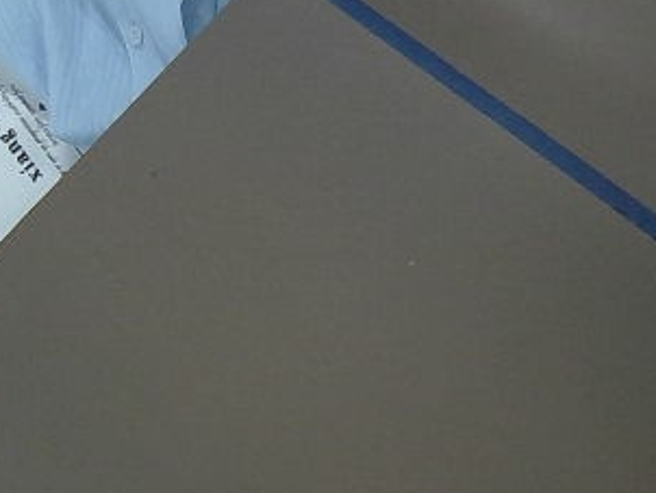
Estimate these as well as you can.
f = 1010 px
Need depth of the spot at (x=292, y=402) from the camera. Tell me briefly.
0.466 metres, roughly.

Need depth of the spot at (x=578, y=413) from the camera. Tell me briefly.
0.437 metres, roughly.

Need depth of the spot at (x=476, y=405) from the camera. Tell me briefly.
0.448 metres, roughly.

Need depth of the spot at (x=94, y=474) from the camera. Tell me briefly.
0.474 metres, roughly.

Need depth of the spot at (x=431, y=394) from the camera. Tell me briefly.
0.454 metres, roughly.

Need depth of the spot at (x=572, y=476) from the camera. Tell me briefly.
0.429 metres, roughly.

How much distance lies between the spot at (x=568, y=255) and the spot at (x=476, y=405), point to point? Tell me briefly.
approx 0.081 metres

